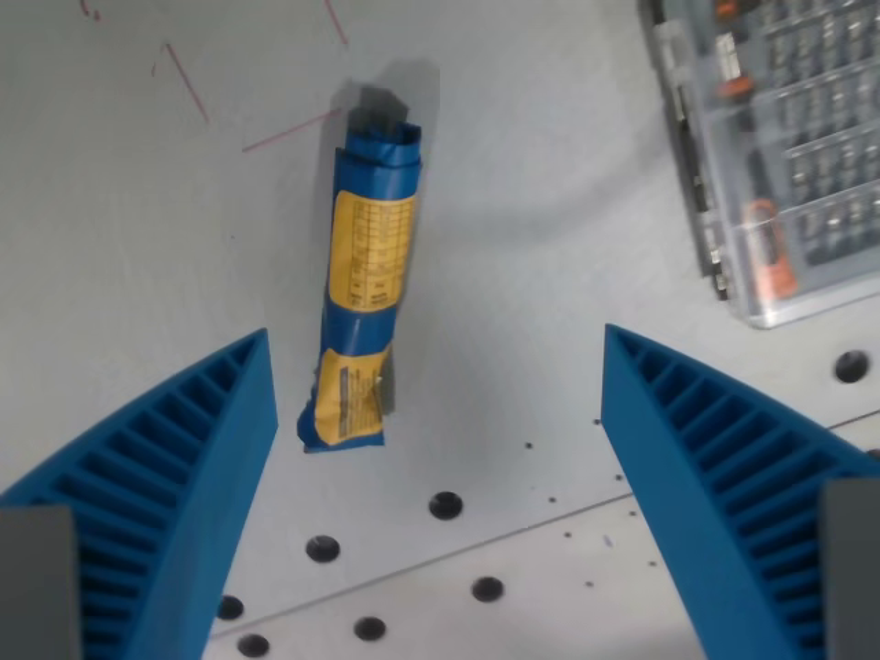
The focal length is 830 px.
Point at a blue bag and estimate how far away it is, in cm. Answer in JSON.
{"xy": [365, 281], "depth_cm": 33.9}
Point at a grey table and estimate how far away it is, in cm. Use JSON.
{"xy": [550, 248], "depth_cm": 37.3}
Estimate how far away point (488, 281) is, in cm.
38.0
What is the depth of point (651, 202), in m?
0.366
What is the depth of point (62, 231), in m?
0.362
